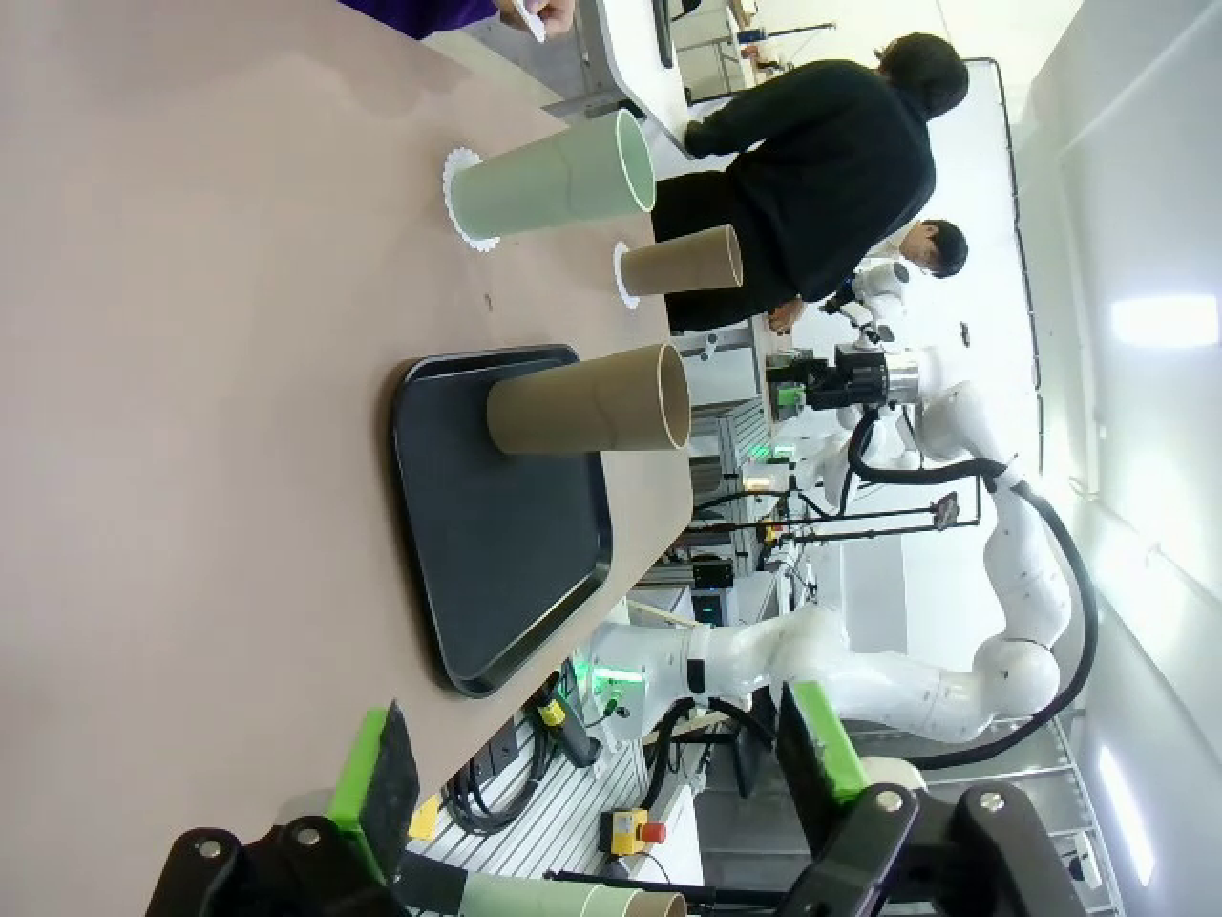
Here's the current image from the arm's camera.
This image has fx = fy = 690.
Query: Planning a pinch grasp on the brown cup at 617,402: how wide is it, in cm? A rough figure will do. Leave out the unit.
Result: 7
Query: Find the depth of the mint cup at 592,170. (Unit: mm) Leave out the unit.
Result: 497
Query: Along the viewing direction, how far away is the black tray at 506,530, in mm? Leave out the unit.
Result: 594
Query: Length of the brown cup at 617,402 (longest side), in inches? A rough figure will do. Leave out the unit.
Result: 7
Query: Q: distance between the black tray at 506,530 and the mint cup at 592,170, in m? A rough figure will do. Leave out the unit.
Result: 0.31
